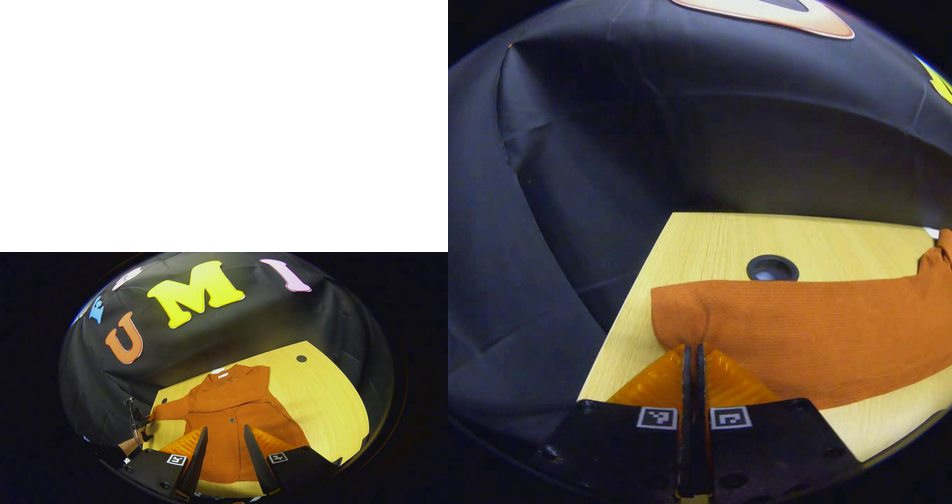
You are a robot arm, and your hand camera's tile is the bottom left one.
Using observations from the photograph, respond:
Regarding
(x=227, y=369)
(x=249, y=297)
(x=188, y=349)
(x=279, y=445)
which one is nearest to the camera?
(x=279, y=445)

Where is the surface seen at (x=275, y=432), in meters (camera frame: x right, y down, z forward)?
(0.169, 0.194, 0.308)

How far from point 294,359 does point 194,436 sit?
571 mm

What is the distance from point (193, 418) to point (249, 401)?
26.2 cm

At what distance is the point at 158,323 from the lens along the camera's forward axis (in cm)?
39.8

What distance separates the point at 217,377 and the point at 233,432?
1.113 ft

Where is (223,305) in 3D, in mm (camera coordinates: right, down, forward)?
(-6, -355, 372)

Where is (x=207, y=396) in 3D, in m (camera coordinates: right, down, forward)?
(-0.084, 0.083, 0.535)

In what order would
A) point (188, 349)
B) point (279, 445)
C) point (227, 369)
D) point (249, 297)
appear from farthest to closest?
point (227, 369)
point (188, 349)
point (249, 297)
point (279, 445)

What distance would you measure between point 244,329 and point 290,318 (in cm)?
26.0

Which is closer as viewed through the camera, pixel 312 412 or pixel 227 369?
pixel 312 412

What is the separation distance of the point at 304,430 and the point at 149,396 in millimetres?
1020

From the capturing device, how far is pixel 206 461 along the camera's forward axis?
12.22 inches

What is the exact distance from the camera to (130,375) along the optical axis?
579mm

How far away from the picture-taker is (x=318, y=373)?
372 mm

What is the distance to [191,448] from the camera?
0.090m

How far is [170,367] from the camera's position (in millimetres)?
595

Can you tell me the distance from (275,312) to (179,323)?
1.452ft

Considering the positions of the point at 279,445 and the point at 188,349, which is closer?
the point at 279,445

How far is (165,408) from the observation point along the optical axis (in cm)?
61.9

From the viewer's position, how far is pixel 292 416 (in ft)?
1.061

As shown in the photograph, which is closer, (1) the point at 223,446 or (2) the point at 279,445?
(2) the point at 279,445

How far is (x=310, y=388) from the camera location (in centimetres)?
35.6
